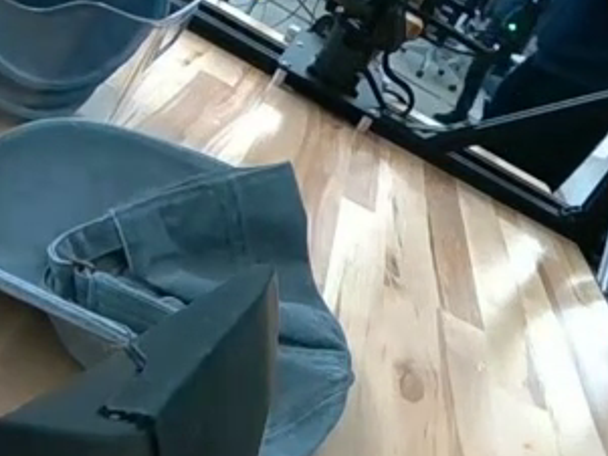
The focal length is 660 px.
Is the spot at (188, 265) or is the spot at (463, 142) the farther one from the camera? the spot at (463, 142)
How far away from the viewer does the spot at (29, 229) sit? No need to be exact. I'd estimate 35 centimeters.
For this image, determine the depth of the spot at (475, 170). No need to be exact. 76 centimeters from the camera.
How far away from the viewer does the spot at (400, 134) sit? No need to be exact. 75 centimeters or so.
Please estimate how far the spot at (188, 265) lies from the spot at (247, 396). No need to be exact. The distance is about 28 centimeters.
Estimate how far from the lens the spot at (247, 396) is. No need to be exact. Close to 9 centimeters.
